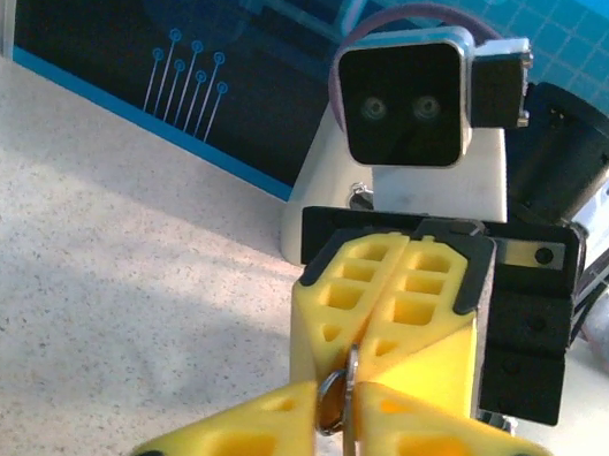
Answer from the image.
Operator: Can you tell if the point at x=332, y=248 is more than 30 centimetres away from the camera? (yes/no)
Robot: No
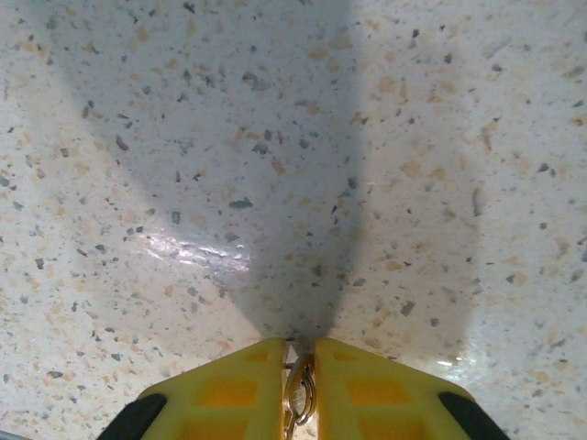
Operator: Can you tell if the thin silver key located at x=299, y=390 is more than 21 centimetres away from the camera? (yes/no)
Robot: No
